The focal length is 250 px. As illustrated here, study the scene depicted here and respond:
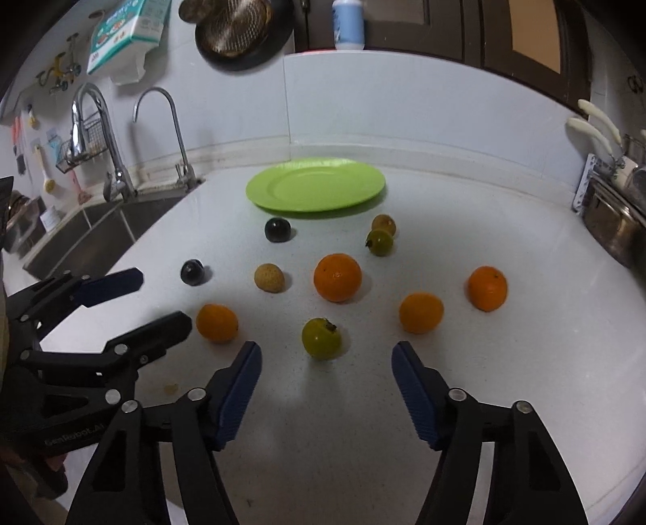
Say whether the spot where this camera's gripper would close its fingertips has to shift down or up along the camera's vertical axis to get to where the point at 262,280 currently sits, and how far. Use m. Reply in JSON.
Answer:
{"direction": "up", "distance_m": 0.035}

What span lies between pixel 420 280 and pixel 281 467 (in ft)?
0.648

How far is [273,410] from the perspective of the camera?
148mm

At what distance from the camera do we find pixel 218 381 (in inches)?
3.14

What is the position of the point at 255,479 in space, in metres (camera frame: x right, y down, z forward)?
(-0.044, 0.124, 0.111)

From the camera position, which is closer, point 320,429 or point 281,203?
point 320,429

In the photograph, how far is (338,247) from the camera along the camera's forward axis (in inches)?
10.67

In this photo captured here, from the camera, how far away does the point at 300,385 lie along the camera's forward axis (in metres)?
0.161

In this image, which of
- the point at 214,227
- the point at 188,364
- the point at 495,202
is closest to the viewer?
the point at 188,364

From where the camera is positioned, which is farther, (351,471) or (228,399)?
(351,471)

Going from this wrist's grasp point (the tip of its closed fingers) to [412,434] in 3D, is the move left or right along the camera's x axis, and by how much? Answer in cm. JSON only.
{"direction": "right", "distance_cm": 5.4}

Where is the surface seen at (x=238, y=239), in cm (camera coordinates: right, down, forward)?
(-10.9, -4.7, 29.2)

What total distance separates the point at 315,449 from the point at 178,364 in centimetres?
12.8

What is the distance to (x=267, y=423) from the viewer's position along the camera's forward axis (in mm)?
140

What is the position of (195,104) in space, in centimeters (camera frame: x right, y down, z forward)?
(-31.1, -41.1, 42.5)

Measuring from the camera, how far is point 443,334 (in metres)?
0.184

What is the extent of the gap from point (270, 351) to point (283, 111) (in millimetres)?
475

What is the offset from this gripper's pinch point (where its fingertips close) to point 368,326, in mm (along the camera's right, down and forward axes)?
(32, 3, 66)

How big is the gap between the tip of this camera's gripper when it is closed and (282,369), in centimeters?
6.1

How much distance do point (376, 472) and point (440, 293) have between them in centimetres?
16.4

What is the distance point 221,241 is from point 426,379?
0.282 m

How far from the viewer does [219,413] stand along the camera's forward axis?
0.214ft

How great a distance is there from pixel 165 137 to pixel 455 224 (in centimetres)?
70.7

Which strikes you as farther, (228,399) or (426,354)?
(426,354)

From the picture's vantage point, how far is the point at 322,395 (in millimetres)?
155

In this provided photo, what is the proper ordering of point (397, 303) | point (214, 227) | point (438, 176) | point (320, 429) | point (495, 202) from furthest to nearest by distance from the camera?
point (438, 176) → point (495, 202) → point (214, 227) → point (397, 303) → point (320, 429)

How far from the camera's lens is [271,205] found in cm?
31.9
